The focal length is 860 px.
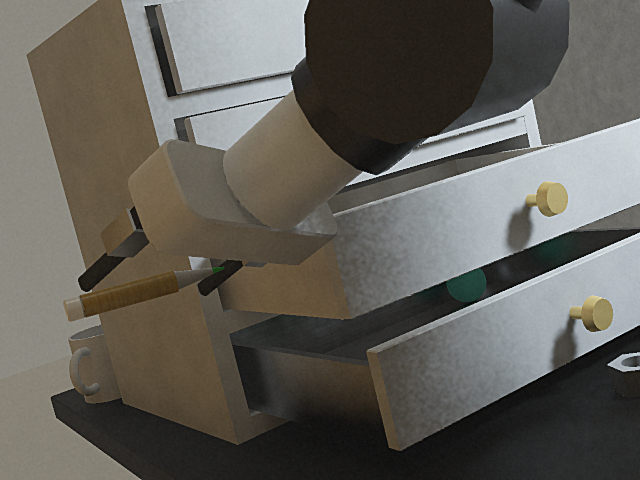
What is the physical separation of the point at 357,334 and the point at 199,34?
0.353m

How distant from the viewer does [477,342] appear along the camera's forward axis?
2.029 ft

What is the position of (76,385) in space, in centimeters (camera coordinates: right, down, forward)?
(-26.3, 15.7, 93.4)

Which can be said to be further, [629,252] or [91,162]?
[91,162]

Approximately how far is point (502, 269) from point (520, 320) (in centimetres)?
34.9

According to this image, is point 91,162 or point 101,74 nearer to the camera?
point 101,74

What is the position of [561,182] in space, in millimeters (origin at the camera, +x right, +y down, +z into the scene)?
(196, -47, 702)

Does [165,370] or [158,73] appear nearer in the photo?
[158,73]

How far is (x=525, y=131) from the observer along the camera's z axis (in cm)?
92.6

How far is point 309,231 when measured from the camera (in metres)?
0.504

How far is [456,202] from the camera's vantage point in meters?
0.638

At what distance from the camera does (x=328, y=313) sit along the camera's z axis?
1.995 feet

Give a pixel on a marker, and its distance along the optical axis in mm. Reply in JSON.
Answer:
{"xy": [132, 292], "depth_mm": 535}

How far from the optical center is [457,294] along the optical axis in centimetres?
92.2

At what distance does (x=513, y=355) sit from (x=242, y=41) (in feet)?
1.108

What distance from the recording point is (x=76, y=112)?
824 mm

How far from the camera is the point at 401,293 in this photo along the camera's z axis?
1.993 feet

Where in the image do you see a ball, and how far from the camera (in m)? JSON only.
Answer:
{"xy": [467, 286], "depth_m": 0.915}

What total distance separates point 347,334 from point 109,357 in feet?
0.912
